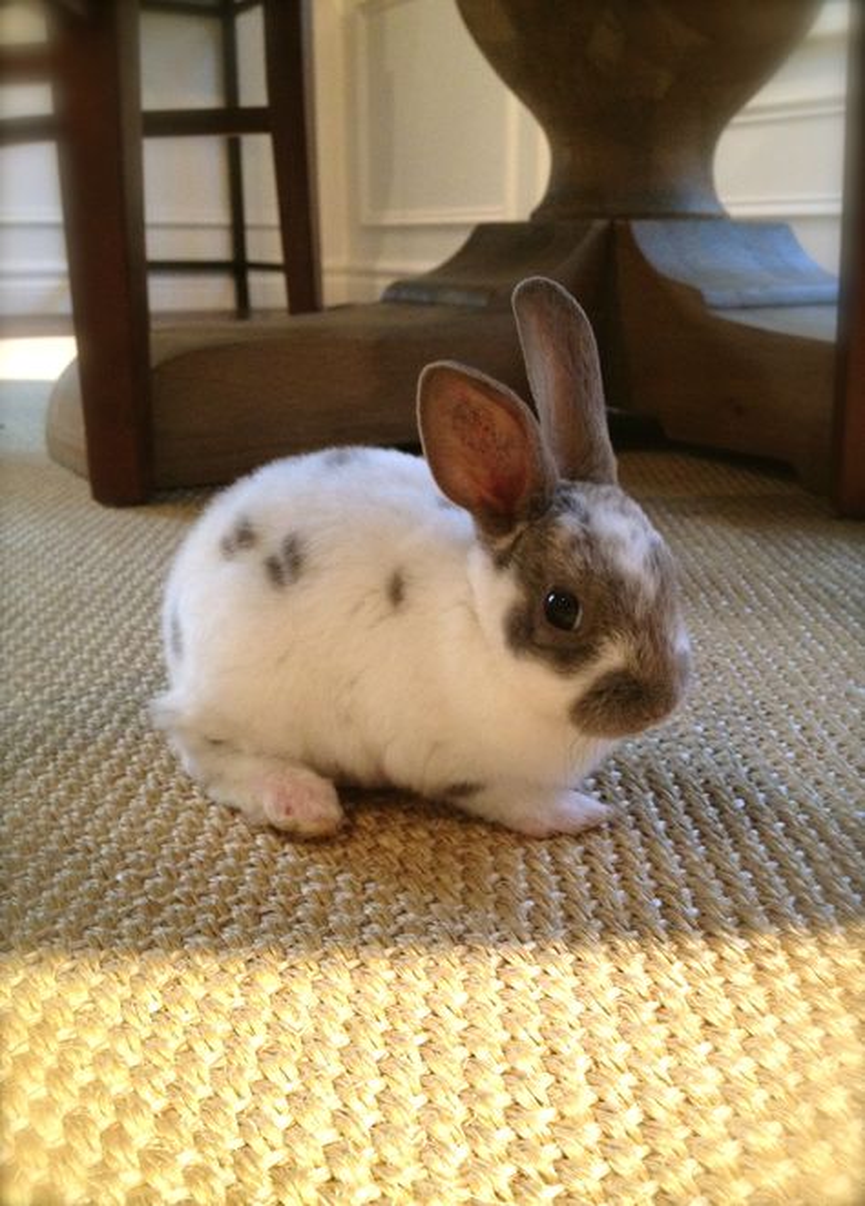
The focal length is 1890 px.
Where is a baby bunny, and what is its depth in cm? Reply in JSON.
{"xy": [427, 606], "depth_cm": 55.1}
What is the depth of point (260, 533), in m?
0.58
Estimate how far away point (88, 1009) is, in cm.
46.6
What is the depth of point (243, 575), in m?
0.57
